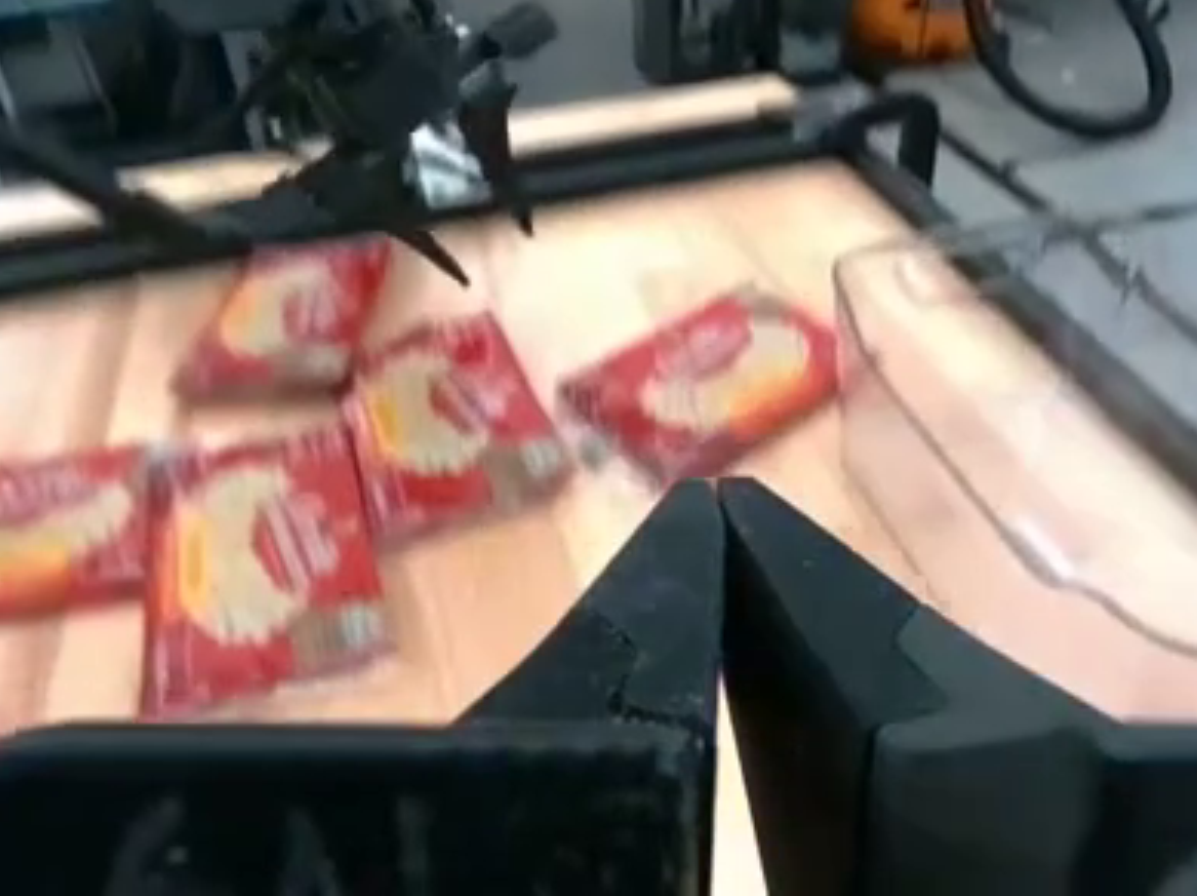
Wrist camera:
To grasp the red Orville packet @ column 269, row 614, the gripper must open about 0.098 m.
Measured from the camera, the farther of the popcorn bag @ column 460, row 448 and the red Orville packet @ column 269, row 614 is the popcorn bag.
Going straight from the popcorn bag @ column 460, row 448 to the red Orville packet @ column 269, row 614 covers 0.127 m.
